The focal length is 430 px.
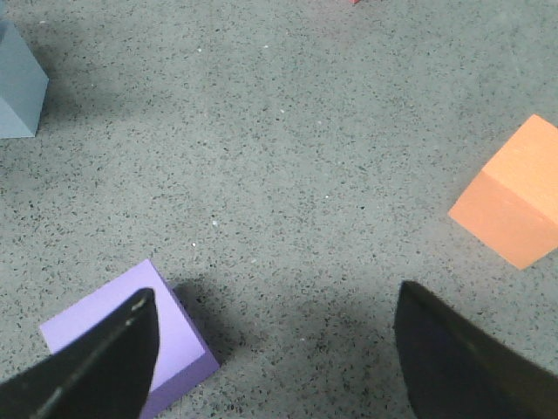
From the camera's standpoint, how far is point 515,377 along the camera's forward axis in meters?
0.072

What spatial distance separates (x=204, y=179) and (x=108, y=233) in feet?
0.254

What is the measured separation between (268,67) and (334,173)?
0.117 m

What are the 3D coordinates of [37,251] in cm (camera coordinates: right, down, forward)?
(-16.3, 3.6, 29.6)

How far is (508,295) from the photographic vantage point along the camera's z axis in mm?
284

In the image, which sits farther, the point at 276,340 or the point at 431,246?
the point at 431,246

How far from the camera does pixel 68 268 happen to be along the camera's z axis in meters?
0.291

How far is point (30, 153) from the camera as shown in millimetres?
333

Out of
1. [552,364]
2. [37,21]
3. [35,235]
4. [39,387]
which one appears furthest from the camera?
[37,21]

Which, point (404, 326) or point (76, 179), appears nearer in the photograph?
point (404, 326)

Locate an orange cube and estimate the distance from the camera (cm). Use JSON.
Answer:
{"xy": [510, 205], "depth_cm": 25.8}

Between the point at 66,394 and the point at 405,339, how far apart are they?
0.077m

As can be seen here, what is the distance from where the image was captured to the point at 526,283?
0.945 ft

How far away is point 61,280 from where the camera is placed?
0.942ft

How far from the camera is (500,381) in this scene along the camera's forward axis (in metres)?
0.071

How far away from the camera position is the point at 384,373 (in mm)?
262

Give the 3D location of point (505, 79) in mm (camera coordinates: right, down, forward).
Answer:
(195, -102, 370)

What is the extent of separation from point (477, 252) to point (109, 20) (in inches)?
14.53
